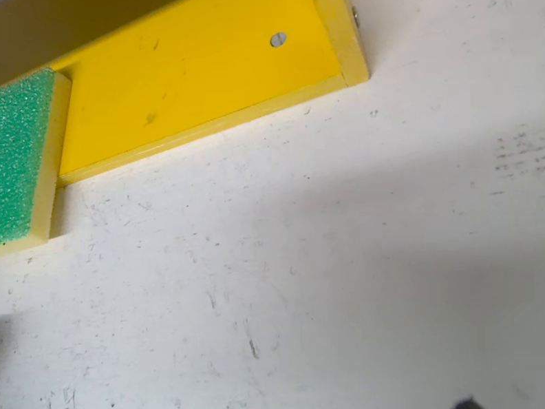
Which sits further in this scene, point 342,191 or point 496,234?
point 342,191

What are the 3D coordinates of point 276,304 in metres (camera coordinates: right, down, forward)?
(0.001, 0.043, 0.227)

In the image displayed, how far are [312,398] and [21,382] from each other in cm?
17.4

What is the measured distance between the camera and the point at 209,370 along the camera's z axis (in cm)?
23.0

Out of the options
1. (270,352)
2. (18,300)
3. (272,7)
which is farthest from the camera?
(18,300)

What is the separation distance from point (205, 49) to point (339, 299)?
160 millimetres

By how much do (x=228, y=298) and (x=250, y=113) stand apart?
0.094m

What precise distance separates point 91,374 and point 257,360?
97 millimetres

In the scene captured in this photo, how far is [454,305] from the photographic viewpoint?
201 millimetres

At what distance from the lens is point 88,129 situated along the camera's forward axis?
0.975 feet

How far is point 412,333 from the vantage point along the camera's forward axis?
0.668 feet

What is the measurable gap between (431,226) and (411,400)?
6.6 centimetres

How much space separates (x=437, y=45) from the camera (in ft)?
0.778

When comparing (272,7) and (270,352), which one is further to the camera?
(272,7)

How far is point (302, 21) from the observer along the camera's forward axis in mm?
257

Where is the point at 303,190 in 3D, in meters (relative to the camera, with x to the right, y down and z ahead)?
(0.014, -0.008, 0.240)

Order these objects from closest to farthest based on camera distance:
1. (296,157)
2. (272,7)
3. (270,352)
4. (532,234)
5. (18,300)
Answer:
(532,234)
(270,352)
(296,157)
(272,7)
(18,300)

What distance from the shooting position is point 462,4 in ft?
0.784

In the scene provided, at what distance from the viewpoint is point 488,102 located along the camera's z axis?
22.0 cm

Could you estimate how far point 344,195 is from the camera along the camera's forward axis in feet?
0.760

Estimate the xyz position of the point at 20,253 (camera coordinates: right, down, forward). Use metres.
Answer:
(-0.170, 0.030, 0.302)

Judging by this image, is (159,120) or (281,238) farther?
(159,120)

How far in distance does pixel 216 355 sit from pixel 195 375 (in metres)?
0.014
